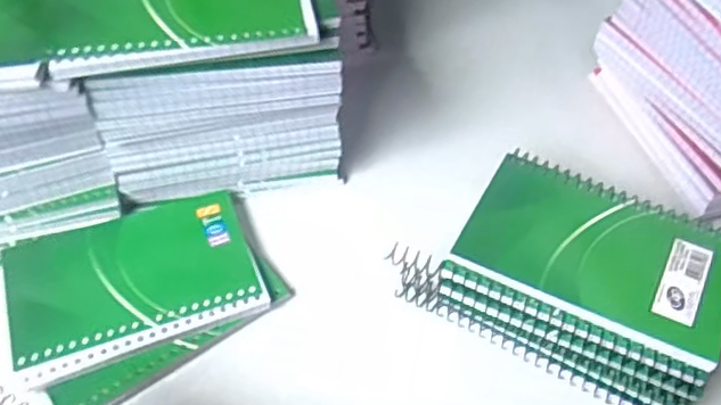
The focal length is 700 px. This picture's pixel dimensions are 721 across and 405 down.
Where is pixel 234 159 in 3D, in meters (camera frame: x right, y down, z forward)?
(-0.074, -0.025, 0.414)

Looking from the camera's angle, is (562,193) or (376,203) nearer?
(562,193)

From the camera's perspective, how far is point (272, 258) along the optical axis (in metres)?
0.41

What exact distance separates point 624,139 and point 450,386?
214mm

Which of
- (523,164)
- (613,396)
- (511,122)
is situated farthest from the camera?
(511,122)

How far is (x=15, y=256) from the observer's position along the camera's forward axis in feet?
1.29

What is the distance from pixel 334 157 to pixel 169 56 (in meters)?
0.12

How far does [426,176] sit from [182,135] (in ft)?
0.50

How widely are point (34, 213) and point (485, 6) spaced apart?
365 millimetres

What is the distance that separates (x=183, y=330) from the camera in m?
0.37

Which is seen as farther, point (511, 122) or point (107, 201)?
point (511, 122)

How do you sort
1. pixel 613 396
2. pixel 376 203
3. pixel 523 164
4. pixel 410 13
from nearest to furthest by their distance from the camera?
pixel 613 396 < pixel 523 164 < pixel 376 203 < pixel 410 13

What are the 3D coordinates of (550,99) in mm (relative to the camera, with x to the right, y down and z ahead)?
(131, -71, 491)

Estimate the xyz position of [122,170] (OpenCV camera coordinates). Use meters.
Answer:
(-0.137, -0.018, 0.406)

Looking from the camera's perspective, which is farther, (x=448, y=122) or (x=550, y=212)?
(x=448, y=122)

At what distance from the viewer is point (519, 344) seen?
0.36 metres

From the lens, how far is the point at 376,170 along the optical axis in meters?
0.45

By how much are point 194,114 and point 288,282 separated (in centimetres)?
10.6

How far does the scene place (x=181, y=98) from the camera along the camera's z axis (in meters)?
0.37

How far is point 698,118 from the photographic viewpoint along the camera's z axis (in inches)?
16.25

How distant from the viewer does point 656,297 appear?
33.5 centimetres

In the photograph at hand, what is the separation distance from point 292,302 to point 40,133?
161mm

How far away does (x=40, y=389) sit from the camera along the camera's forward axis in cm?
34.5
